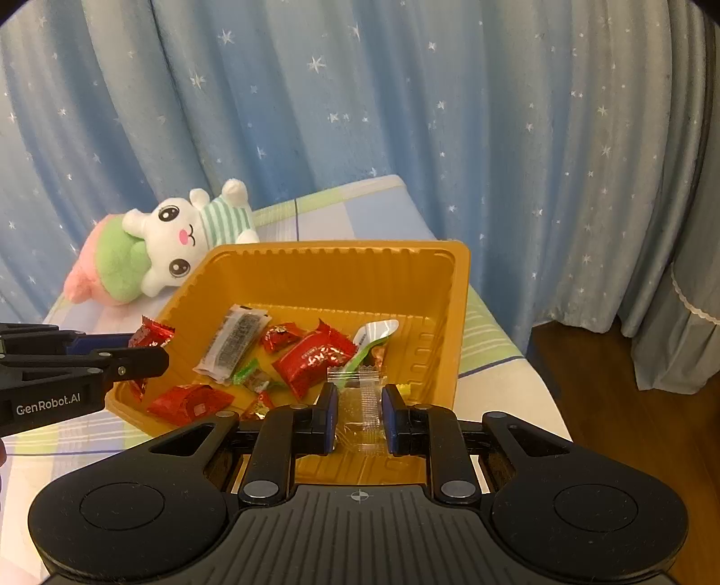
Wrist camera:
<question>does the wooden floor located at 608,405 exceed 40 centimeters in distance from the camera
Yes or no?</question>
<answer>Yes</answer>
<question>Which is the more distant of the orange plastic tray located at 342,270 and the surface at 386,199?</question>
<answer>The surface at 386,199 is deeper.</answer>
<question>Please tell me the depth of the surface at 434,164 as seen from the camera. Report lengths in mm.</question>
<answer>Maybe 661 millimeters.</answer>
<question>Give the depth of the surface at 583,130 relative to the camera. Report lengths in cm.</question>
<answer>That's 61.2 centimeters.</answer>
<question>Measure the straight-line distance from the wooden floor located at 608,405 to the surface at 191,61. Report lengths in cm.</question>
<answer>It's about 141.5 centimeters.</answer>
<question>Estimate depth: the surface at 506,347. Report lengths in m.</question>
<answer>It's about 0.265 meters away.</answer>
